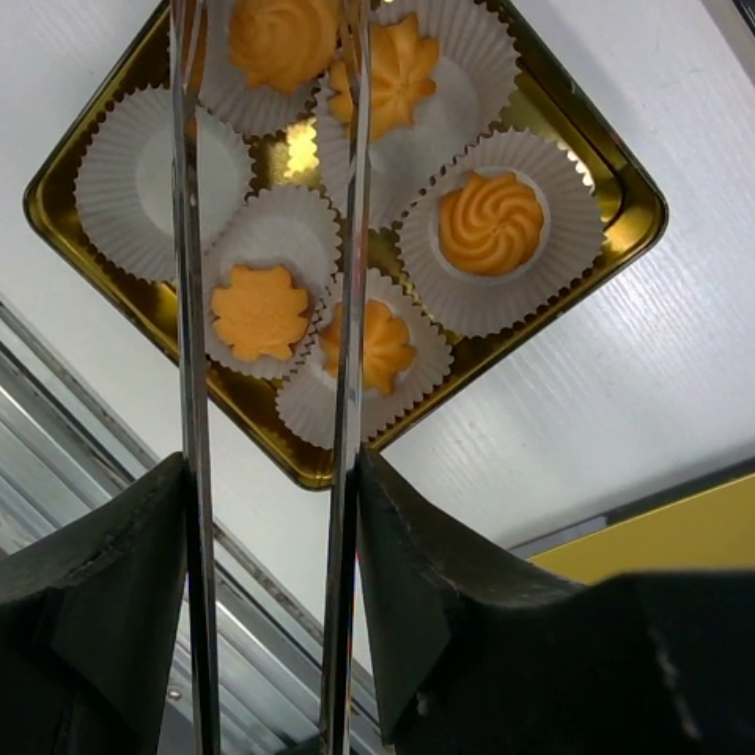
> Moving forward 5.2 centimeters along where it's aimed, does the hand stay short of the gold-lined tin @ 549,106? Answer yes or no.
Yes.
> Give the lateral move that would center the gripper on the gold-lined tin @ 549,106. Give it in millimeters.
Close to 91 millimeters right.
